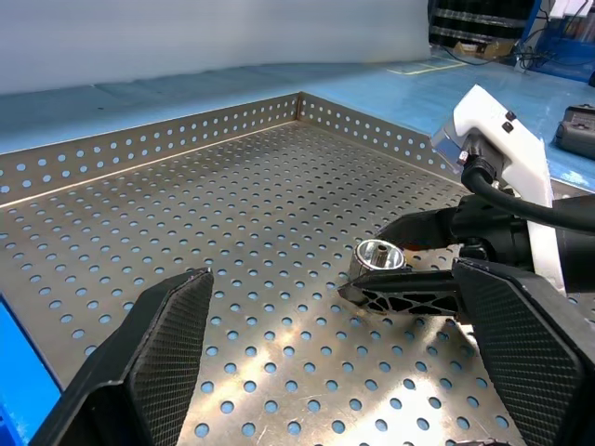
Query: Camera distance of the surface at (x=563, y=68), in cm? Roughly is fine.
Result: 106cm
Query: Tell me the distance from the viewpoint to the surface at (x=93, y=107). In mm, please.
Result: 465mm
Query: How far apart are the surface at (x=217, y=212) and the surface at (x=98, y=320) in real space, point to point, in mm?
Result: 128mm
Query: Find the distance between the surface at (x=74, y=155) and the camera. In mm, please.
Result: 307mm
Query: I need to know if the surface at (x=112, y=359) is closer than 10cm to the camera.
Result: Yep
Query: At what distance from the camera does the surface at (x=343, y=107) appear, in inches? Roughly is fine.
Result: 18in
